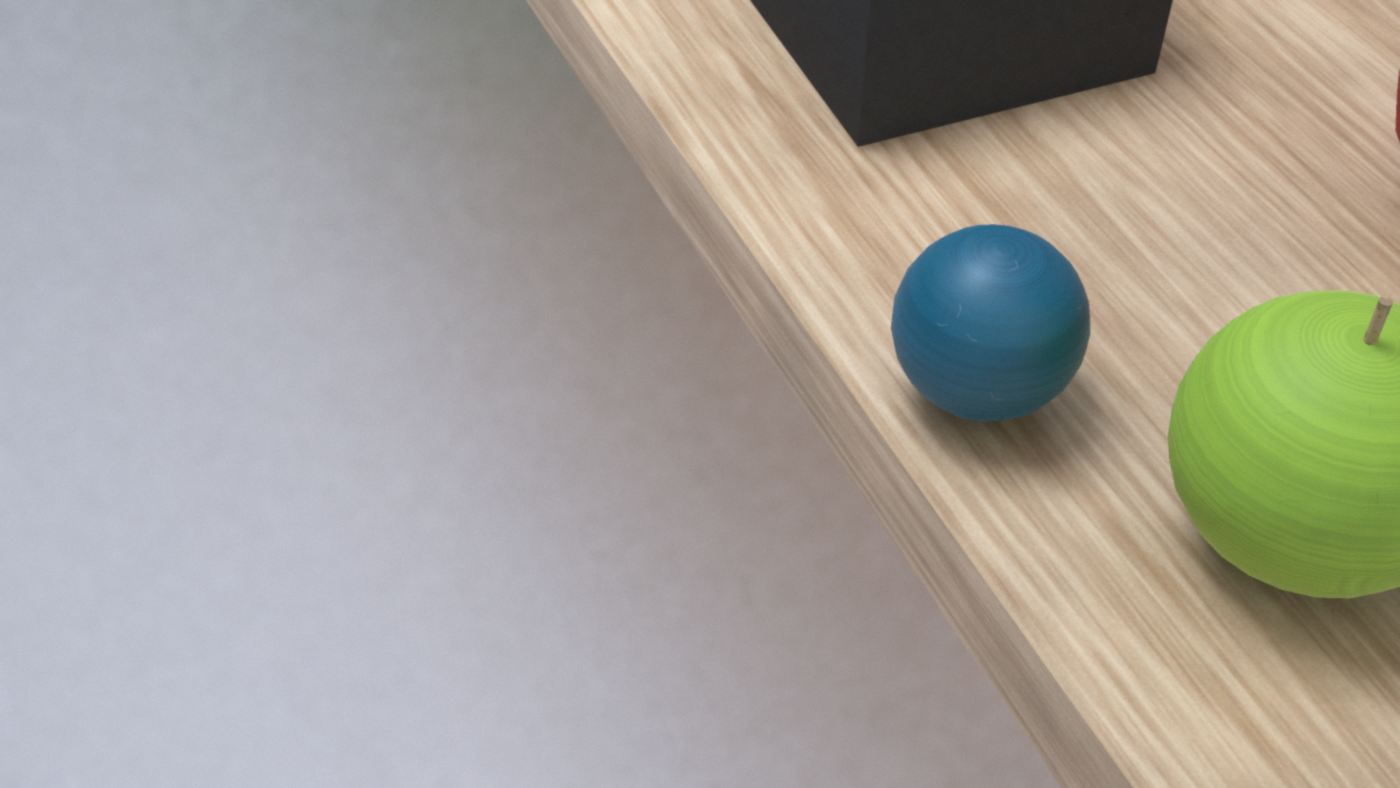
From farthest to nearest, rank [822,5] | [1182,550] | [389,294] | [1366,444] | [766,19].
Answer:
[389,294]
[766,19]
[822,5]
[1182,550]
[1366,444]

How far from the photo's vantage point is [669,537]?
3.762 ft

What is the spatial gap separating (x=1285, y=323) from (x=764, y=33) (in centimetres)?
20.5

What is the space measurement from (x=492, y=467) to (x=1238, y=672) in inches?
35.13

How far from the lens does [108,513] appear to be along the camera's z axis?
1.16 meters

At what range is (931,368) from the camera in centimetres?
35.8

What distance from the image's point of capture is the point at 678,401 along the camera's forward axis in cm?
123.4

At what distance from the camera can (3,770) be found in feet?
3.35

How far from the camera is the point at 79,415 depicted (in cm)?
122.2

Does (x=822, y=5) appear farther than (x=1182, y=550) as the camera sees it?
Yes

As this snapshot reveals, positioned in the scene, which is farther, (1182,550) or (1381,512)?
(1182,550)

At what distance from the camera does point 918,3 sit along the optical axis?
420 mm

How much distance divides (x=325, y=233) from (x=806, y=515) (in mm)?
473

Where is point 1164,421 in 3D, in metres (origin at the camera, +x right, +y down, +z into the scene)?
(0.104, 0.006, 0.380)

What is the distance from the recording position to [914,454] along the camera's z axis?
37.2 cm

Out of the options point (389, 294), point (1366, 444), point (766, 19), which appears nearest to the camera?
point (1366, 444)

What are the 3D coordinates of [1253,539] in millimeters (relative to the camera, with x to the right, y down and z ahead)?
(105, 28, 322)

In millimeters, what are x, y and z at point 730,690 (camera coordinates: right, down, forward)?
(19, 185, 1062)

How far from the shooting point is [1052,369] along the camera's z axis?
0.35 m

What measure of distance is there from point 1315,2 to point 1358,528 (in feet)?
0.78

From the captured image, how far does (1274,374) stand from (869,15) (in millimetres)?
149

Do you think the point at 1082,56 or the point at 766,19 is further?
the point at 766,19

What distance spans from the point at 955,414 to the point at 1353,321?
0.279 ft
